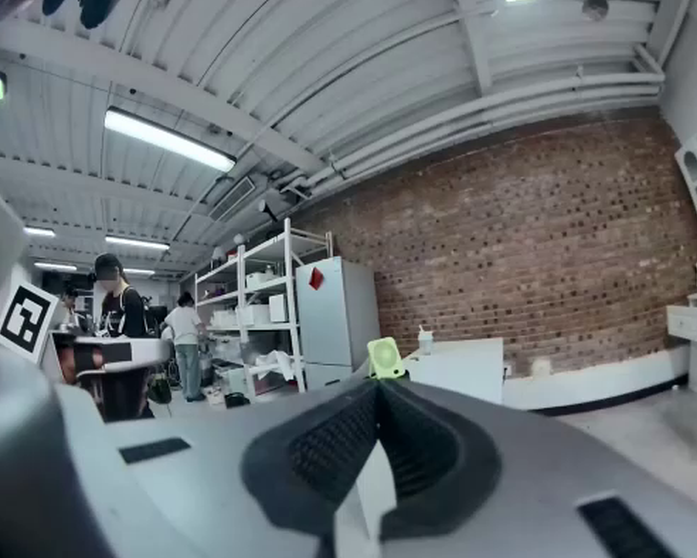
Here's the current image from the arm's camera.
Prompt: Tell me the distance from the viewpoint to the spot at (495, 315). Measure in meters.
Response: 1.49

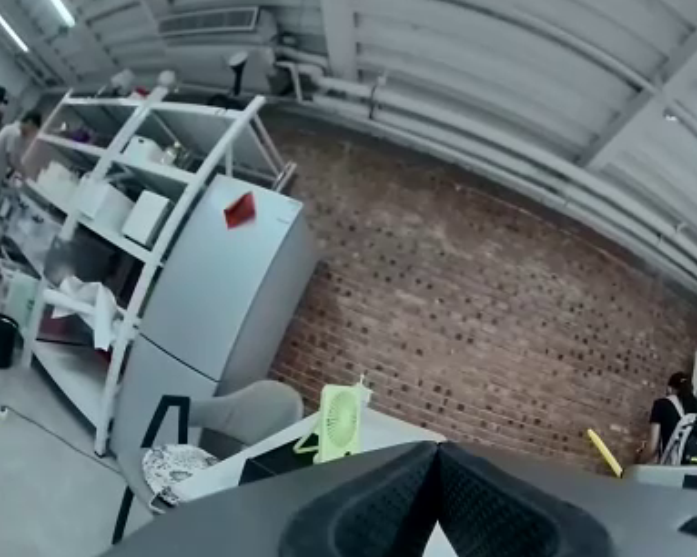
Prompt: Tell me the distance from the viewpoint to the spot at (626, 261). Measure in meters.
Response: 1.51

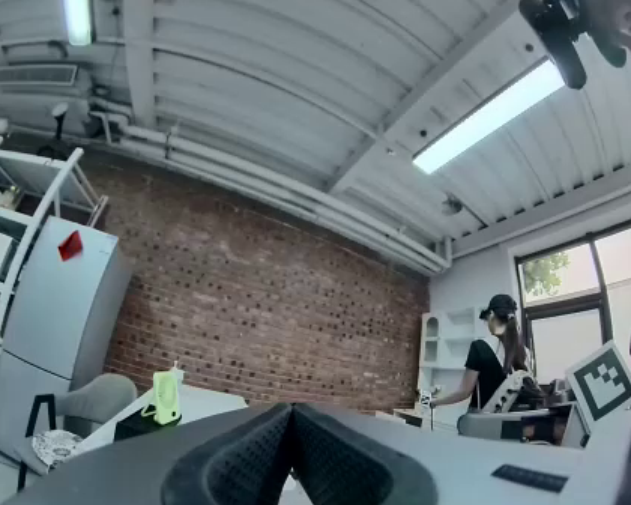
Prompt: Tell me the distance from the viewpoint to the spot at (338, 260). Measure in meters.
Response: 2.54

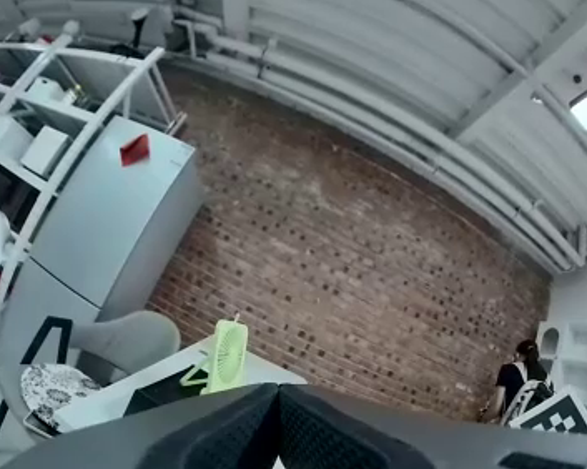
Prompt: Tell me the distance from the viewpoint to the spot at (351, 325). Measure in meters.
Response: 1.64

